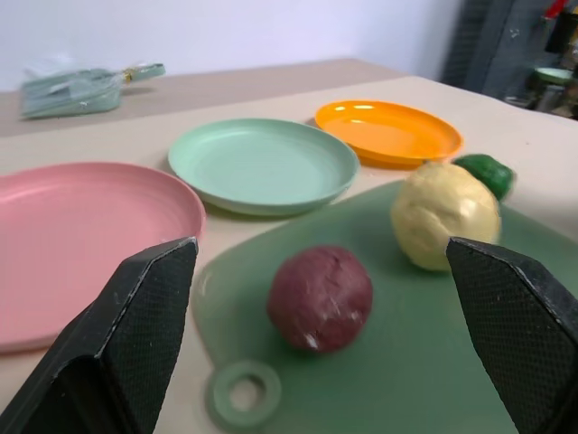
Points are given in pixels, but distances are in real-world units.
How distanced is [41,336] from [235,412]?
0.11 meters

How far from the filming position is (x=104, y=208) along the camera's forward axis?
29.8cm

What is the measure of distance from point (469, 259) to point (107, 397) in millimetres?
85

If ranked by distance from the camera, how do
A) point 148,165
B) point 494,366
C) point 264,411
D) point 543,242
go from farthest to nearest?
point 148,165 > point 543,242 > point 264,411 > point 494,366

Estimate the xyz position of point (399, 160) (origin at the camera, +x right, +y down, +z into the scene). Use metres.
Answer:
(0.127, -0.065, 0.406)

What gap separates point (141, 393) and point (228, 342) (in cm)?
14.4

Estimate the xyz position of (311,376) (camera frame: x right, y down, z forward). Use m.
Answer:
(0.012, 0.086, 0.192)

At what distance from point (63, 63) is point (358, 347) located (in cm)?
60.3

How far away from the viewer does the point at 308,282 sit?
0.18 m

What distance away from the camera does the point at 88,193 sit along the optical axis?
1.012 feet

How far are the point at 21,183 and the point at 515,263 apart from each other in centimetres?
34.4

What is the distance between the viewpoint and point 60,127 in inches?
17.06

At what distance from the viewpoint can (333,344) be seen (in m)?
0.18

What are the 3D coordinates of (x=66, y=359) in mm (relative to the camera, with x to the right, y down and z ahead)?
(-35, 22, 55)

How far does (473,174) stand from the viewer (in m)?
0.32

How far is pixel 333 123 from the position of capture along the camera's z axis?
1.646 feet

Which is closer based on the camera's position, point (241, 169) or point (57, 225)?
point (57, 225)

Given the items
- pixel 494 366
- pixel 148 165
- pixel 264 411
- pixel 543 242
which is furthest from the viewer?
pixel 148 165

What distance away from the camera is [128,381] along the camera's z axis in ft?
0.21

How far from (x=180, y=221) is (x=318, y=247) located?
0.13m

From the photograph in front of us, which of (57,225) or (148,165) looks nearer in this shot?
(57,225)

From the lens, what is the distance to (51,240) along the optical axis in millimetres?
264

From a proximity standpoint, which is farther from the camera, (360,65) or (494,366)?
(360,65)
